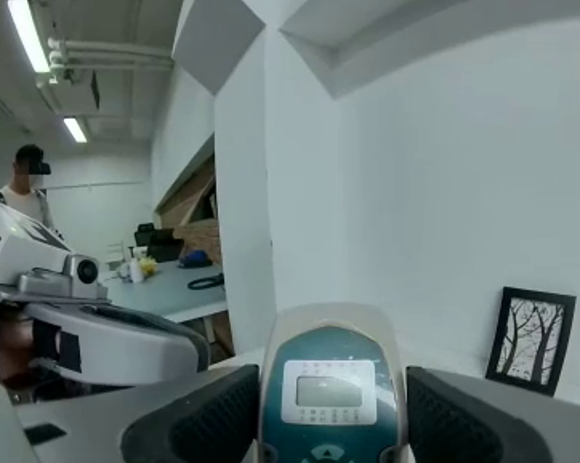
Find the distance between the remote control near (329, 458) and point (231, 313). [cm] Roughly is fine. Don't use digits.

Eighty-six centimetres

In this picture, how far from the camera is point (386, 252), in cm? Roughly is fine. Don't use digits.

Fifty centimetres

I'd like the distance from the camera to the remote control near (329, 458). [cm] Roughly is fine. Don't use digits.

Six centimetres

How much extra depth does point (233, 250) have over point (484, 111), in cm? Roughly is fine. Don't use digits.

Forty-five centimetres

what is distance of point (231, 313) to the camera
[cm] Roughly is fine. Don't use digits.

Eighty-six centimetres

